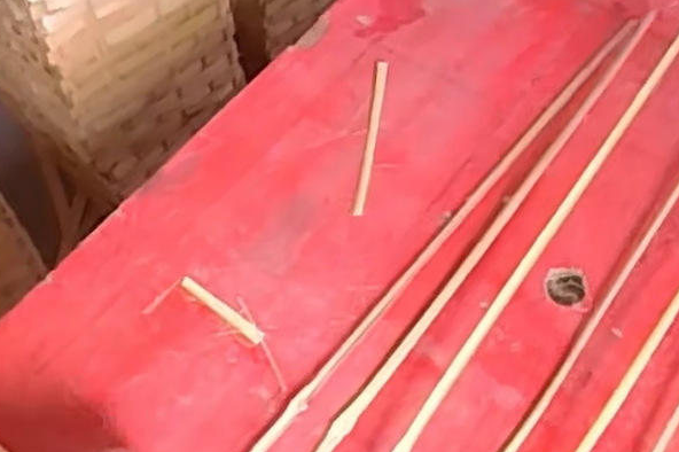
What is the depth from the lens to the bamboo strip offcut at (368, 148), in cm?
53.8
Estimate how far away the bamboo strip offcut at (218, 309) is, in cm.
48.0
